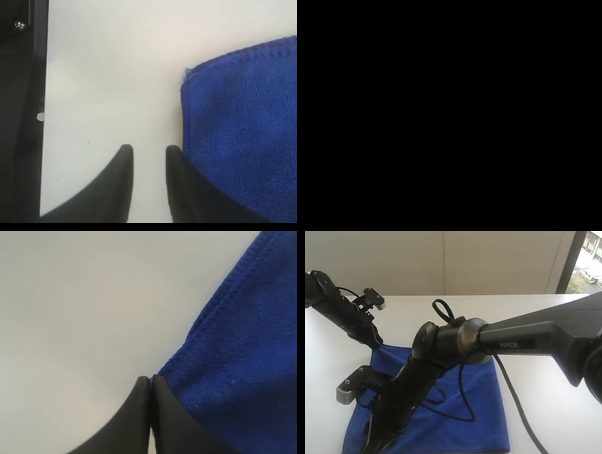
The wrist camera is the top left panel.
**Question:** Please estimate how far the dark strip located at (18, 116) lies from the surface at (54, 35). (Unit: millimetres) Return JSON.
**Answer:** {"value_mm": 97}

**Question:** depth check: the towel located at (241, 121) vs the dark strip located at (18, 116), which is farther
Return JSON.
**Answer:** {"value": "dark strip"}

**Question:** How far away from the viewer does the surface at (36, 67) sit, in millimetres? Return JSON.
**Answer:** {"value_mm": 234}

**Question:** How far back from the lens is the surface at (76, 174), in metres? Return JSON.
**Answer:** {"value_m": 0.195}

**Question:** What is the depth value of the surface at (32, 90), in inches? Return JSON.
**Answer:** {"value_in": 9.5}

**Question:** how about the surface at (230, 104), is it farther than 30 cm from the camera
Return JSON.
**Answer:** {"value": false}

